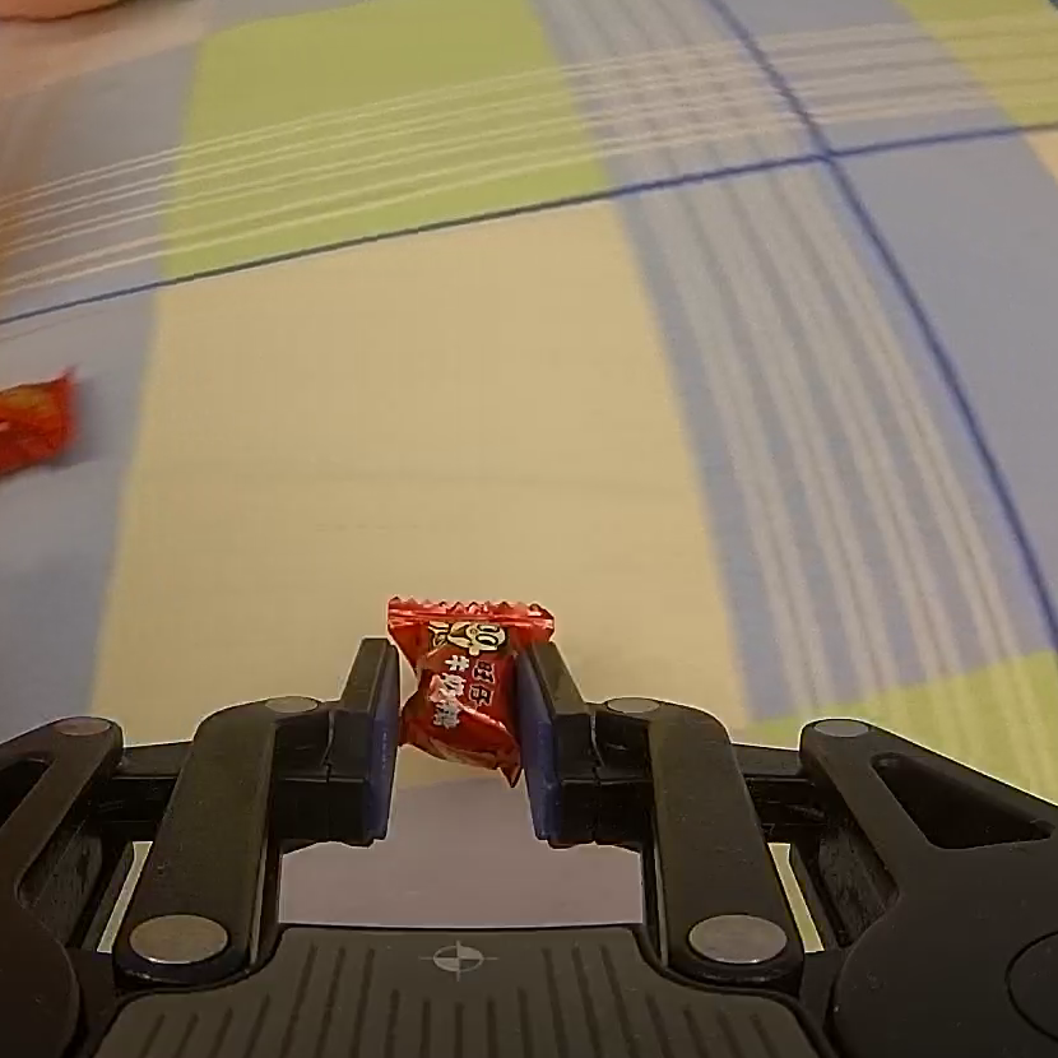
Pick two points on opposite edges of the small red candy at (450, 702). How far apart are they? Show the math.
Actual span ≈ 2.6 cm
Edges: (438, 757), (474, 602)
Apparent span = √((474 - 438)² + (757 - 602)²) = 159 px
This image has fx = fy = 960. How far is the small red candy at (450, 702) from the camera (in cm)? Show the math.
Distance from the camera = focal length × actual span / apparent span = 960 × 2.6 / 159 = 15.7 cm
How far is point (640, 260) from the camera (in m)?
0.27
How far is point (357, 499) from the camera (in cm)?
23.4
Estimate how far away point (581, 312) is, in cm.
25.9
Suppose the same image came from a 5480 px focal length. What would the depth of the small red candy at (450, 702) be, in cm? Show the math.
Distance from the camera = focal length × actual span / apparent span = 5480 × 2.6 / 159 = 89.6 cm
